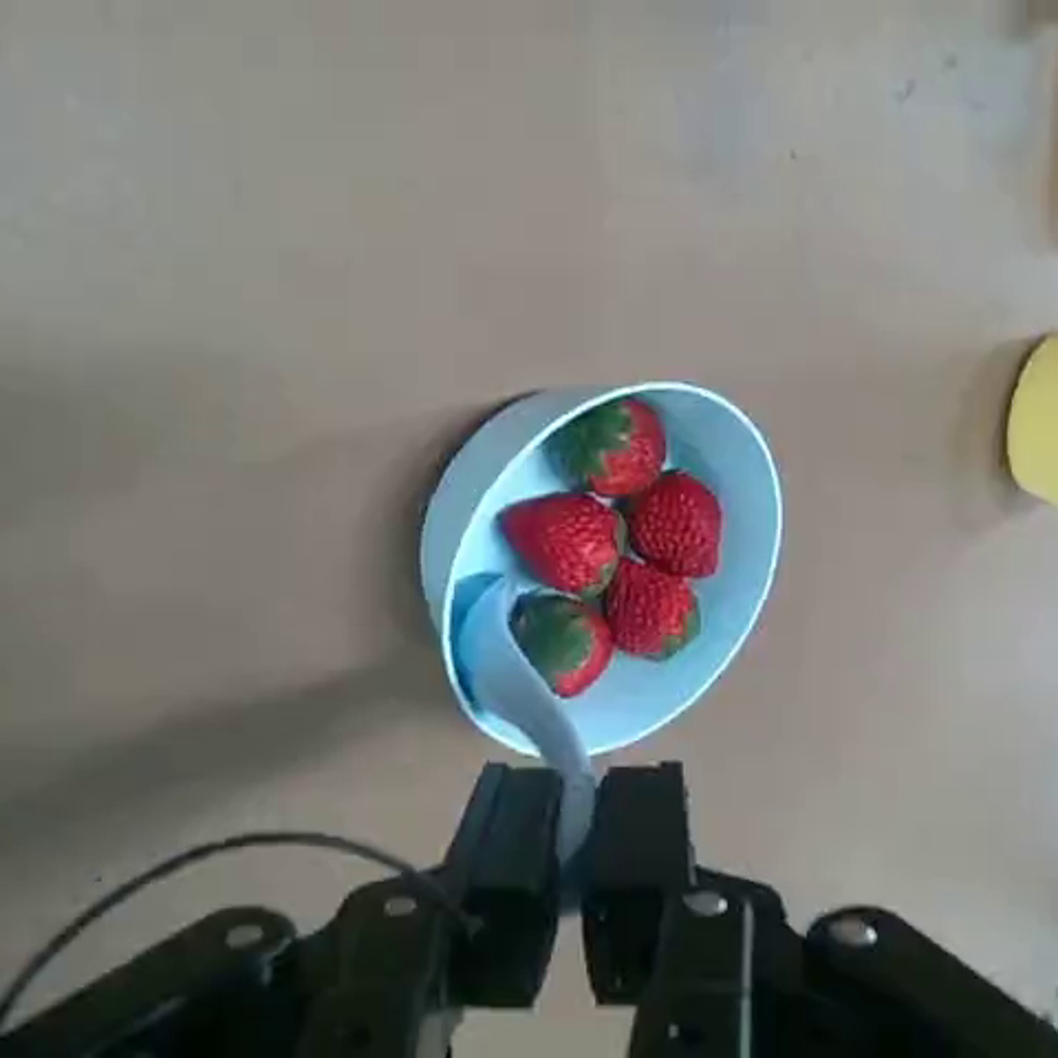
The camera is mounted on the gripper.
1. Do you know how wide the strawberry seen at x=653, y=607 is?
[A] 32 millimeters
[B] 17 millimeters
[A]
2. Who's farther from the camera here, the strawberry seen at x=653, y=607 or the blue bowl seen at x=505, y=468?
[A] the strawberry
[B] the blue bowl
[A]
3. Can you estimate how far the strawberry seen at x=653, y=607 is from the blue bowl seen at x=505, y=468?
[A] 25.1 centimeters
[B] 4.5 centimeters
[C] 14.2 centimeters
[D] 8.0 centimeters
[D]
